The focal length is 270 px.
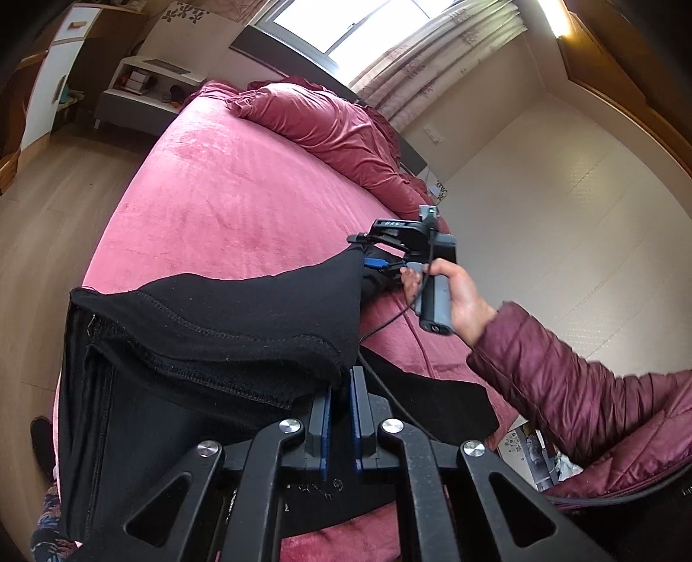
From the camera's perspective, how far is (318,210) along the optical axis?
2.184ft

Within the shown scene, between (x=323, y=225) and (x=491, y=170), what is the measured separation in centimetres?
257.9

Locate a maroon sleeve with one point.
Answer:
[575,389]

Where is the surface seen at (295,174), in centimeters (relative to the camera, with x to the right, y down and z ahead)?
(-13.4, -38.6, 73.6)

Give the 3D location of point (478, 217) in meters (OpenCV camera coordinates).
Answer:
(1.336, -0.817, 2.237)

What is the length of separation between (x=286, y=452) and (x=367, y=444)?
2.5 cm

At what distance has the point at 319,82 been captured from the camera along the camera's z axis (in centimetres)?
134.5

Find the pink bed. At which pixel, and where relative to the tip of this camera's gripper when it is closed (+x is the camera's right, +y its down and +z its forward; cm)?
(225, 208), offset (-19.5, -19.6, 27.7)

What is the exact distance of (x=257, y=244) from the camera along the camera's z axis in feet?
1.341

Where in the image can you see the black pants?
[225,329]

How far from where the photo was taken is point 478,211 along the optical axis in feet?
7.406

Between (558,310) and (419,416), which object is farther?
(558,310)

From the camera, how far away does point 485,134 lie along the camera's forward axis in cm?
218.8

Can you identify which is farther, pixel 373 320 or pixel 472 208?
pixel 472 208

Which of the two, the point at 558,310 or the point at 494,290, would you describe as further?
the point at 494,290

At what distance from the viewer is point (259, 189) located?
20.65 inches

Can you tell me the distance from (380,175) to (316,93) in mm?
553

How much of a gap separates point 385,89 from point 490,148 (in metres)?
1.537

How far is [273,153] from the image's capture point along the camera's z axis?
2.410ft

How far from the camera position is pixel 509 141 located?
2103 mm
